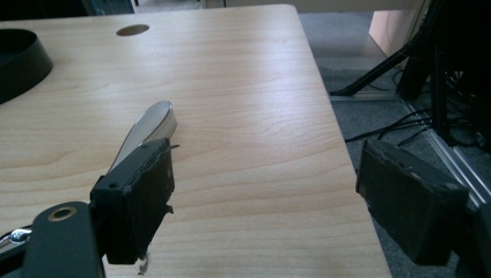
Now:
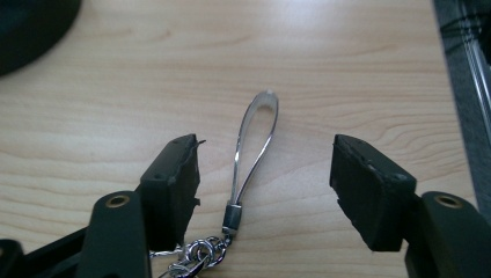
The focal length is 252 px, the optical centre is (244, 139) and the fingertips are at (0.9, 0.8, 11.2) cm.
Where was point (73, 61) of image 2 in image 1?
[21, 106]
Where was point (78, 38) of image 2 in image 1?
[32, 93]
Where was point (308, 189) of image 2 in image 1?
[206, 169]
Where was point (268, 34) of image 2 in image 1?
[183, 79]
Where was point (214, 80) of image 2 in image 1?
[132, 107]
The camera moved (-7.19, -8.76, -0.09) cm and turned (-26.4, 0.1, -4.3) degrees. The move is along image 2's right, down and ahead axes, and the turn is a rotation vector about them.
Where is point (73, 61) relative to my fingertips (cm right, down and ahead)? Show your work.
Same point in image 1: (21, 106)
Lens distortion: small
Corrected for the turn = (21, 106) rotated by (26.4, -0.1, 4.3) degrees = (-19, -53)
Parallax in y = -53 − 61 = -114 px
Pixels from centre = -53 − 139 = -192 px
Depth = (focal length × move down − pixels from centre × move ahead) ÷ parallax = (252 × (-8.76) − (-192) × (-0.09)) ÷ (-114) = (-2207.52 − 17.28) ÷ (-114) = -2224.8 ÷ (-114) = 19.5 cm
Right of the camera = (x − centre x) × depth ÷ focal length = (73 − 244) × 19.5 ÷ 252 = -13.2 cm
Down from the camera = (y − centre y) × depth ÷ focal length = (61 − 139) × 19.5 ÷ 252 = -6.0 cm
From the fingertips = (right, down, depth) − fingertips = (-13.2, -6.0, 19.5) − (0.9, 0.8, 11.2) = (-14.1, -6.8, 8.3) cm
Is that point where the fingertips would close? no
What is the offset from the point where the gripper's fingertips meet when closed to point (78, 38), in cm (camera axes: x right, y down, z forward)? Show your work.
Same point in image 1: (32, 93)
Lens distortion: small
Corrected for the turn = (32, 93) rotated by (26.4, -0.1, 4.3) degrees = (-12, -72)
Parallax in y = -72 − 38 = -110 px
Pixels from centre = -72 − 139 = -211 px
Depth = (focal length × move down − pixels from centre × move ahead) ÷ parallax = (252 × (-8.76) − (-211) × (-0.09)) ÷ (-110) = (-2207.52 − 18.99) ÷ (-110) = -2226.51 ÷ (-110) = 20.2 cm
Right of the camera = (x − centre x) × depth ÷ focal length = (78 − 244) × 20.2 ÷ 252 = -13.3 cm
Down from the camera = (y − centre y) × depth ÷ focal length = (38 − 139) × 20.2 ÷ 252 = -8.1 cm
From the fingertips = (right, down, depth) − fingertips = (-13.3, -8.1, 20.2) − (0.9, 0.8, 11.2) = (-14.2, -8.9, 9.0) cm
Is that point where the fingertips would close? no
